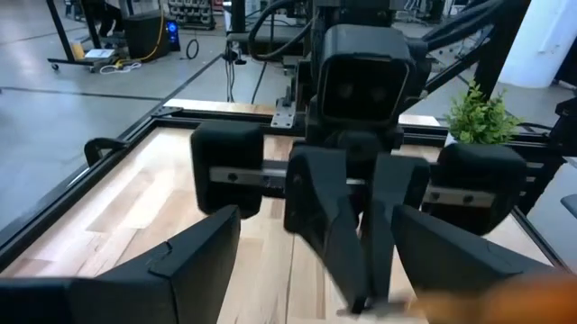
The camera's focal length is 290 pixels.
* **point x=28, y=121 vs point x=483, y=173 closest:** point x=483, y=173
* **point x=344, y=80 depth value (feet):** 0.5
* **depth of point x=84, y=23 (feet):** 14.0
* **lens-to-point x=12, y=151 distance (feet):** 7.2
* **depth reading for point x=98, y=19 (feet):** 13.5
